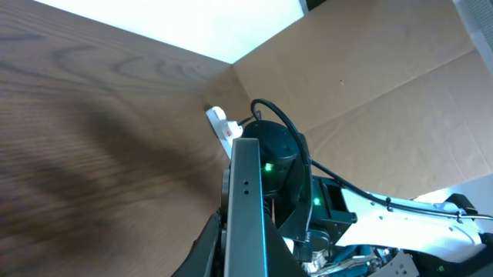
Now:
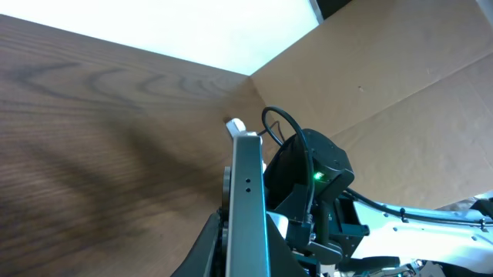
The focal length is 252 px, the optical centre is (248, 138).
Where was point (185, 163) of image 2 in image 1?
[161, 150]
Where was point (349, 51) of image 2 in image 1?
[332, 44]
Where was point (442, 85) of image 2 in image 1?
[418, 83]
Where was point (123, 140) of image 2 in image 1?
[94, 123]
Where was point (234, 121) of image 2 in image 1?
[214, 109]
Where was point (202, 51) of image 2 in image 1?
[184, 35]
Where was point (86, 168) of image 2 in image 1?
[50, 153]
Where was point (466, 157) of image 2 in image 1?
[435, 153]
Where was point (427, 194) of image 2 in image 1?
[398, 187]
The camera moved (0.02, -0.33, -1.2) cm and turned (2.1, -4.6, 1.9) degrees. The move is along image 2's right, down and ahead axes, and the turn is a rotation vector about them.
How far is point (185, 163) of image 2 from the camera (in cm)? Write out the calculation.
Match in image 1: (161, 150)
Lens distortion: small
With the camera's turn undone = (161, 150) rotated by (-2.1, 4.6, -1.9) degrees = (183, 161)
Disparity in x = 183 − 185 = -2 px, too small to triangulate
Depth ≈ 49.6 cm
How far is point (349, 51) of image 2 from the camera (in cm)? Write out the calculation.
Match in image 1: (332, 44)
Lens distortion: small
With the camera's turn undone = (332, 44) rotated by (-2.1, 4.6, -1.9) degrees = (351, 49)
Disparity in x = 351 − 349 = 2 px, too small to triangulate
Depth ≈ 94.4 cm
